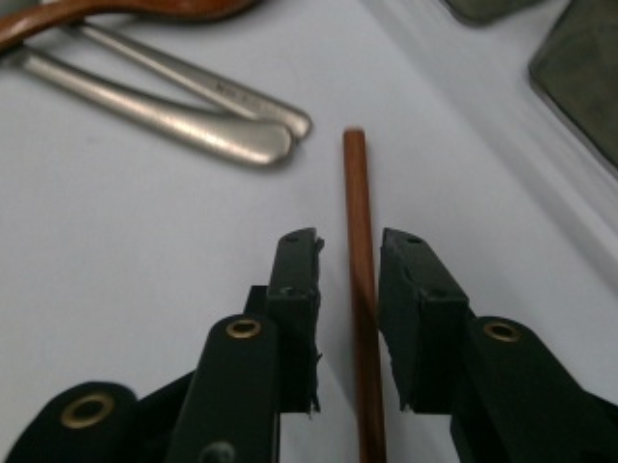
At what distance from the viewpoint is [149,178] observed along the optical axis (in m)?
0.142

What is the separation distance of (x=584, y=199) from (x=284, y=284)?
0.117 metres

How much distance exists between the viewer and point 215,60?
164 millimetres

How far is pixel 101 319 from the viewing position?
4.81 inches

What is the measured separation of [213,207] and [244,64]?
0.063 m

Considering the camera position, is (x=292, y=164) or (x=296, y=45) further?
(x=296, y=45)

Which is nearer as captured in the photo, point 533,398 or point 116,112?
point 533,398

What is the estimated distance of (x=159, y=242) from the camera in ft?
0.434

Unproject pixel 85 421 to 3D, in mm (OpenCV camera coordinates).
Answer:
(-29, 24, 53)

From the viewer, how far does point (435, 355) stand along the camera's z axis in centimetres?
6.9

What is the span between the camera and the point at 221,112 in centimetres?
14.9

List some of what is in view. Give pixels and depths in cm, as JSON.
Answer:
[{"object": "fork", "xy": [188, 87], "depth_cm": 15.4}, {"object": "brown chopstick", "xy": [360, 240], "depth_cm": 11.5}]

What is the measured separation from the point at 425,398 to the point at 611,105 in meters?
0.121

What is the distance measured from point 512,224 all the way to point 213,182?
0.099 m

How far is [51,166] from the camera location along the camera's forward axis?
144 millimetres

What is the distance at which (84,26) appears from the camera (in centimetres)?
16.4

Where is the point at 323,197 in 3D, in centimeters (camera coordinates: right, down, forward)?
(0.5, -1.1, 13.9)

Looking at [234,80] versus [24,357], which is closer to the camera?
[24,357]
